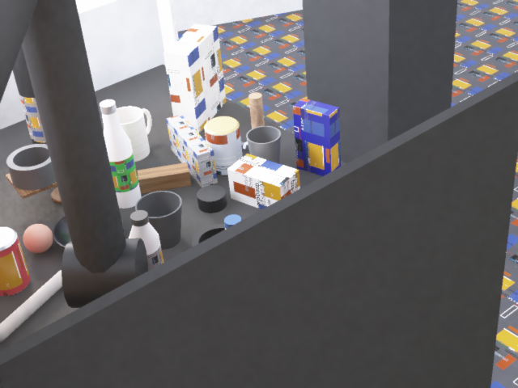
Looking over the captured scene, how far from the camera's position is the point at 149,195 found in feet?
5.324

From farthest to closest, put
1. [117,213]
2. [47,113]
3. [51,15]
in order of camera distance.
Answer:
1. [117,213]
2. [47,113]
3. [51,15]

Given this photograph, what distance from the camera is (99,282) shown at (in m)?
1.277

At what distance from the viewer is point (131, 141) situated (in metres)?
1.856

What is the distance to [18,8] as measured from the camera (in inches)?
34.98

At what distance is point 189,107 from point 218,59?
156mm

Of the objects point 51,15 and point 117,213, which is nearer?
point 51,15

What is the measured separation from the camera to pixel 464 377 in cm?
165.9

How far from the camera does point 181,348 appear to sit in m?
1.084

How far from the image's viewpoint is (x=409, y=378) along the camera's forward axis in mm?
1516

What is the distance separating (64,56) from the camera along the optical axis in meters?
1.083

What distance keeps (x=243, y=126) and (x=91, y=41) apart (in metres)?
0.469

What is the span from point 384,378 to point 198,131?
777 mm

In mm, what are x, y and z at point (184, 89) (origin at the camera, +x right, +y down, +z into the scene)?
(-170, -238, 1909)

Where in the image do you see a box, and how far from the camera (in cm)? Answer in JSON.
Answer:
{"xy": [261, 181], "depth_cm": 165.4}

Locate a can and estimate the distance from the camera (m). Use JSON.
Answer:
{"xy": [224, 142], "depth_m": 1.758}

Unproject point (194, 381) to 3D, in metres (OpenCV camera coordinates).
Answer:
(-0.086, 0.252, 1.127)

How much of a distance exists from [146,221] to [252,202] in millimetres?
329

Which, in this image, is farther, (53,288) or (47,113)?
(53,288)
